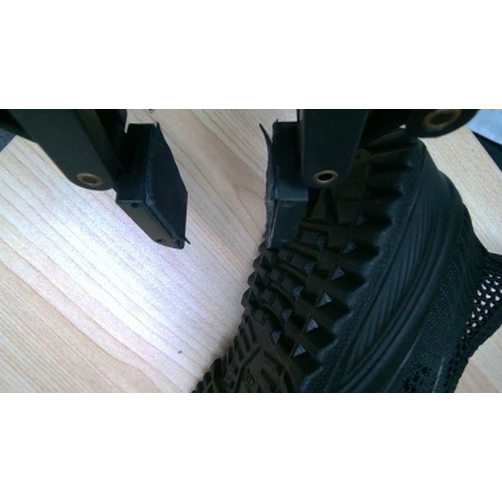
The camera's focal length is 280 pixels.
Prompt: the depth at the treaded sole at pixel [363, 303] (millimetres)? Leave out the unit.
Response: 83

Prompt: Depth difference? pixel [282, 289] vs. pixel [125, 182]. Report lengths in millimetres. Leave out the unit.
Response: 51

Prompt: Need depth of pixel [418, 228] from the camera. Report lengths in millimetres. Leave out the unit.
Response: 85

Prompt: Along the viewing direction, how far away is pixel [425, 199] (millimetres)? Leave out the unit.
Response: 86

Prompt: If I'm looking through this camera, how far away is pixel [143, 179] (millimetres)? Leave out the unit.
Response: 72

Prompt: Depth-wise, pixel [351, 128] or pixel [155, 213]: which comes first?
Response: pixel [351, 128]

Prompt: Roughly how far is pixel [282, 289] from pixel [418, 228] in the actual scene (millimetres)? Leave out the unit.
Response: 58

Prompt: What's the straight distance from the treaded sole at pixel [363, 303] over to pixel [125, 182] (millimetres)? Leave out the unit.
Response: 74

